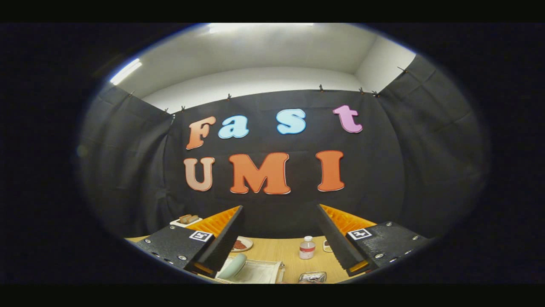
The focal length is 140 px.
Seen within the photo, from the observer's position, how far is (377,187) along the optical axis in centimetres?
66.2

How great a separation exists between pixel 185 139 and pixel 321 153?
37.16 inches

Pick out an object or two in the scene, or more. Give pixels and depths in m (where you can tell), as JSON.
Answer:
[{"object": "pale green plate", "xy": [233, 266]}, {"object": "small bottle", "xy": [307, 248], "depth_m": 0.396}, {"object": "white dish rack", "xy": [259, 271]}, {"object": "wooden table", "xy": [281, 251], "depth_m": 0.547}]

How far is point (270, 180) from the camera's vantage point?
2.410 feet

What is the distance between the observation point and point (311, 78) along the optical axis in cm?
130.5

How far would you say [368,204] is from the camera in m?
0.649

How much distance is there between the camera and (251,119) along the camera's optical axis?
0.831 m

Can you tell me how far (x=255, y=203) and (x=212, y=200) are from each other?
0.921 ft

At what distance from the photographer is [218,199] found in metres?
0.756

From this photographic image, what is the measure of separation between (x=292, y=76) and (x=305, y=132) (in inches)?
40.95

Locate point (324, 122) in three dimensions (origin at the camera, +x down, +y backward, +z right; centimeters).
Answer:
(-25.3, -77.3, 28.8)

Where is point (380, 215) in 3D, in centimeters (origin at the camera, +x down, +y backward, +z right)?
(39.7, -61.9, 64.2)

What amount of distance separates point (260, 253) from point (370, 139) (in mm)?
968

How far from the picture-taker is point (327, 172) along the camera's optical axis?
710mm

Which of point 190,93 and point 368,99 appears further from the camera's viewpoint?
point 190,93

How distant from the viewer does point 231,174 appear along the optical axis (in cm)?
77.6

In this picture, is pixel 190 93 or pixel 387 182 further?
pixel 190 93
